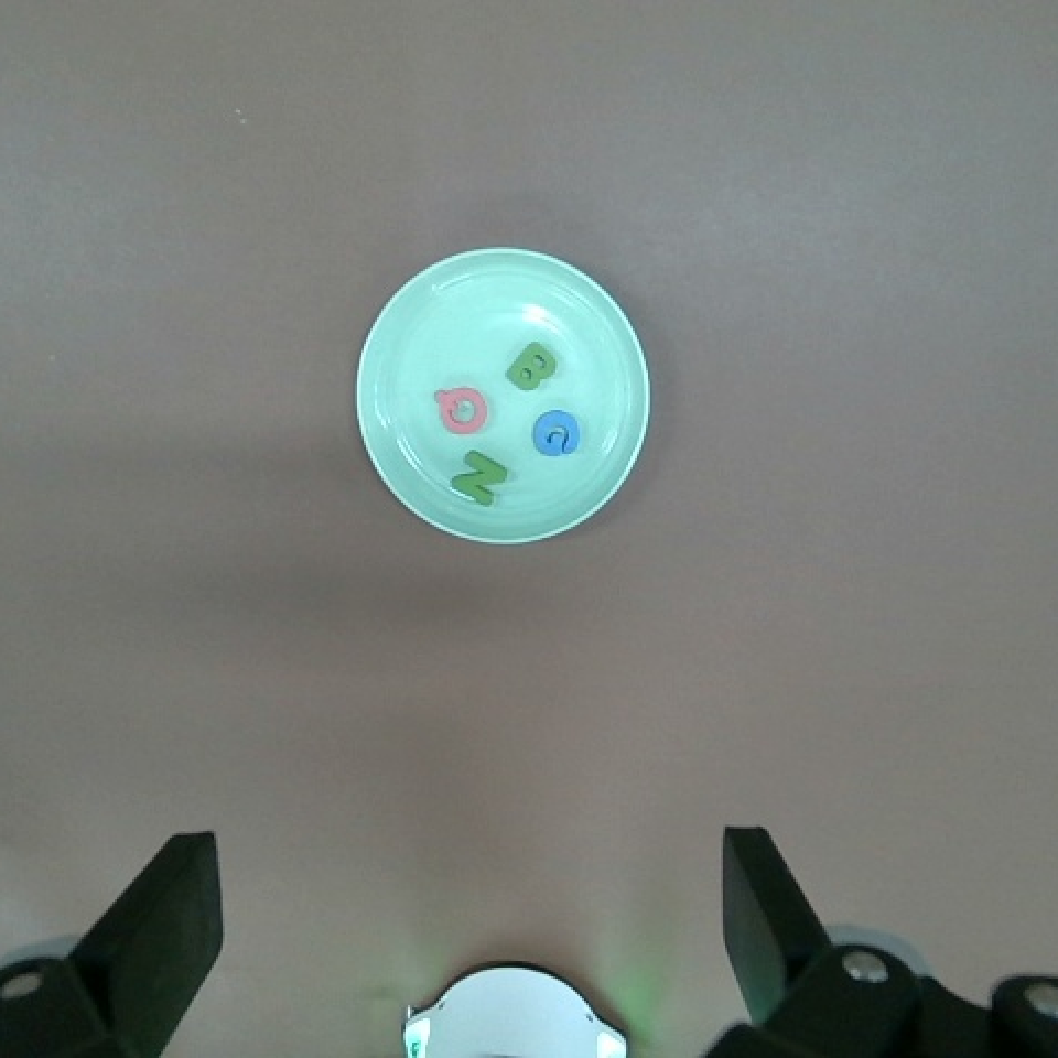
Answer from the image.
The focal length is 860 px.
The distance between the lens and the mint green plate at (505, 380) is 59.4 centimetres.
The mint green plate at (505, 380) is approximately 19.7 centimetres in width.
